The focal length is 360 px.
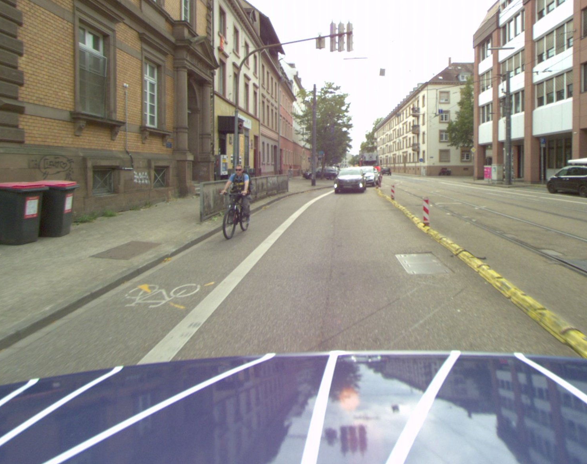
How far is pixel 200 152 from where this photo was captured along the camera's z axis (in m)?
16.6

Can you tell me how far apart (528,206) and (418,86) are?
54.9 meters

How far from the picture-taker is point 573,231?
26.9ft

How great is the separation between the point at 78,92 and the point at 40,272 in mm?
5338

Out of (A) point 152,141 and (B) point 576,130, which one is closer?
(A) point 152,141

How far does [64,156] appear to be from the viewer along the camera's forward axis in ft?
28.7

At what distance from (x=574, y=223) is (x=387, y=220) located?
17.1 feet

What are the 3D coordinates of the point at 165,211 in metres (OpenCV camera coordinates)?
(-3.93, -0.76, 11.93)

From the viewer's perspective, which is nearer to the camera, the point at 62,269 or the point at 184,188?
the point at 62,269

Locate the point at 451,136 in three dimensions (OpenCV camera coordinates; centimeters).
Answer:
(2352, -1391, 4905)

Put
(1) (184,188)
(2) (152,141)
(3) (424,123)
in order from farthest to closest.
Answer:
(3) (424,123), (1) (184,188), (2) (152,141)

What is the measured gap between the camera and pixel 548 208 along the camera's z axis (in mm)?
12581

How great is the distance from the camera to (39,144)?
813 centimetres

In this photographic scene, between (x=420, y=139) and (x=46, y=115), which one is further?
(x=420, y=139)

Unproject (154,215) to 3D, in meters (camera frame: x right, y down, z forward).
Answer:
(-4.01, -0.60, 11.31)

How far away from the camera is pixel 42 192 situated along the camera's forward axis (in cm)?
730

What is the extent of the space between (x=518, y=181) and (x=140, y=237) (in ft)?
112

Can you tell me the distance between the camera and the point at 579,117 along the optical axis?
1957 cm

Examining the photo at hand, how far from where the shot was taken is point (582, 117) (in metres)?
19.3

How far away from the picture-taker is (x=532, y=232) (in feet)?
27.1

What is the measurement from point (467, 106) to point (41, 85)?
2052 inches

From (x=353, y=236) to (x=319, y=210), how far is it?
5.37 metres

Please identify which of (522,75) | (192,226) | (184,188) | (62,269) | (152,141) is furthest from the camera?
(522,75)
